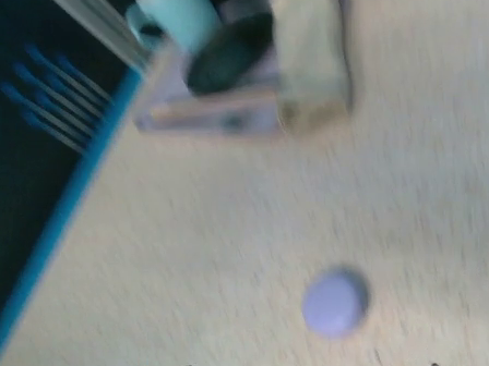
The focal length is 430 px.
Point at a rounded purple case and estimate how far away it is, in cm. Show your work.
Pixel: (335, 301)
Endpoints: (309, 327), (364, 279)
Size in the image = √((364 − 309)² + (327 − 279)²) = 73 px
Real size ≈ 5.6 cm
Distance from the camera = focal length × real size ÷ size in the image = 430 × 5.6 ÷ 73 = 33.0 cm
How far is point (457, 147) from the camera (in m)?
0.338
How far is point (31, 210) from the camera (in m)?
0.658
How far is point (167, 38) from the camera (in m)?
0.728
